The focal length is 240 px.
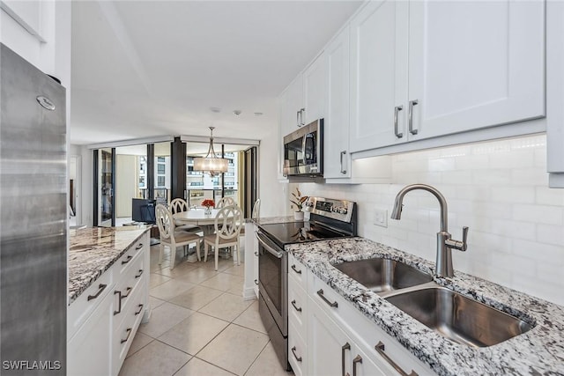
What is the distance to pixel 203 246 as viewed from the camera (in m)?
4.70

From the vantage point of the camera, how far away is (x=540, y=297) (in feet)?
2.85

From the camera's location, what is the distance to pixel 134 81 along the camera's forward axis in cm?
226

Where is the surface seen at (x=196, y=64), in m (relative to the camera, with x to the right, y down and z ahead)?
(-0.72, -1.03, 2.03)

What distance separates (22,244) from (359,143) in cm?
134

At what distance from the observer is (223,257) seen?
413cm

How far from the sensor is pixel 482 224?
3.44 ft

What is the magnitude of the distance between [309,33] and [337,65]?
0.29 m

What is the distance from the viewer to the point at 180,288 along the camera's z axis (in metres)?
2.95

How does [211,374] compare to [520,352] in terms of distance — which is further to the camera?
[211,374]

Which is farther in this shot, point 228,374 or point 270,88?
point 270,88

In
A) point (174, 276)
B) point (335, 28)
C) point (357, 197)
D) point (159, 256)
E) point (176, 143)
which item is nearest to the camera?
point (335, 28)

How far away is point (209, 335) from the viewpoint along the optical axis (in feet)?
6.70

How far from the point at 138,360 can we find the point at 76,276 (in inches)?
43.1

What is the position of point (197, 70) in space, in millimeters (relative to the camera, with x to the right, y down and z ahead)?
(-744, -1037, 2146)

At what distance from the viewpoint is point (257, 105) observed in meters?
3.13

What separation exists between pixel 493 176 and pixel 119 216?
7.86 m

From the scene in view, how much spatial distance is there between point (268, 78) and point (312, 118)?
741 millimetres

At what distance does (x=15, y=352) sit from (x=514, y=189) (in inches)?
63.1

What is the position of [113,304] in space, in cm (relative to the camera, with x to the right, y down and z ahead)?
(-96, 67, 139)

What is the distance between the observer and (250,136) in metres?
5.29

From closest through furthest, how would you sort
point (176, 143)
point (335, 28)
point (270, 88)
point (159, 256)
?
1. point (335, 28)
2. point (270, 88)
3. point (159, 256)
4. point (176, 143)

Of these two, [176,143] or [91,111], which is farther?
[176,143]
